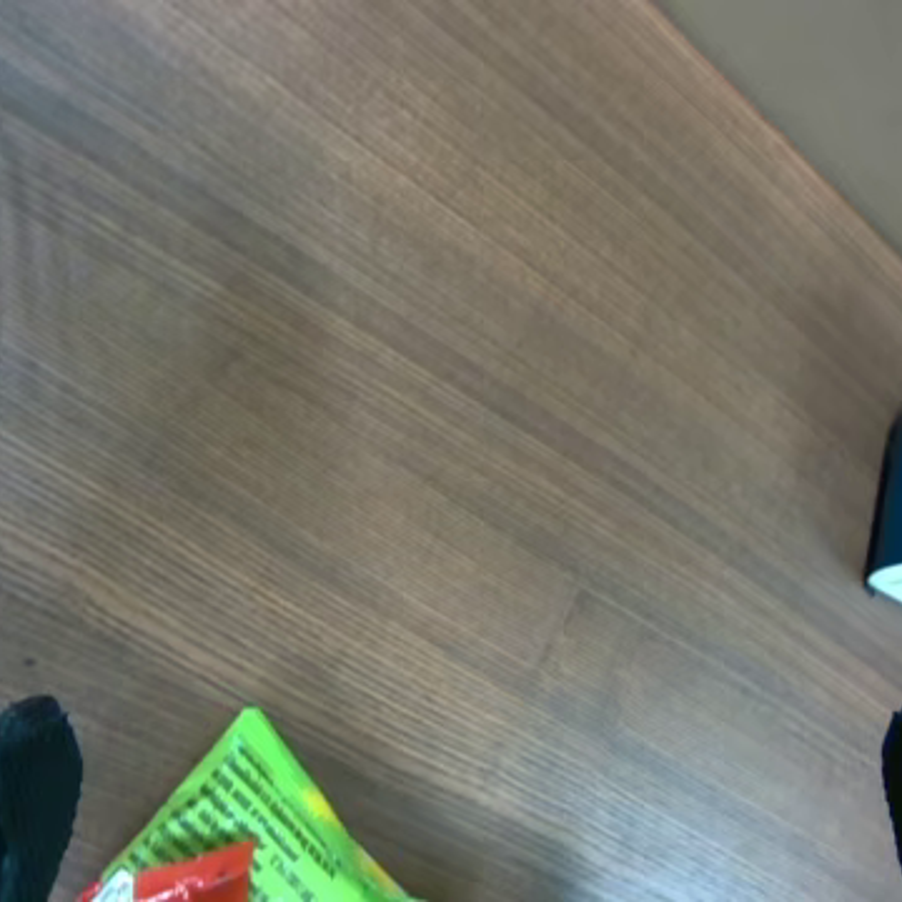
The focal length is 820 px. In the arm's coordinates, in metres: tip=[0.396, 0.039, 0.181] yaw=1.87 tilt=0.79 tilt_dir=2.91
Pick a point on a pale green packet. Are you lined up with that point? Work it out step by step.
Pale green packet: at (246, 798)
Where the gripper would land if it went straight down: (207, 660)
Offset right in the image ≈ 0.008 m
Offset up in the image ≈ -0.037 m
Image right, in the arm's axes = (cos(yaw), sin(yaw)) = (cos(1.87), sin(1.87)) = (-0.295, 0.956)
Image up, in the arm's axes = (-sin(yaw), cos(yaw)) = (-0.956, -0.295)
Move = offset right × image right + offset up × image up = 0.008 × (-0.295, 0.956) + (-0.037) × (-0.956, -0.295) = (0.033, 0.019) m
Goal = tip + move = (0.396, 0.039) + (0.033, 0.019) = (0.429, 0.058) m
Length of the move = √(0.033² + 0.019²) = 0.038 m
Lined up (within 0.02 m)? 0.038 ≥ 0.02, so no
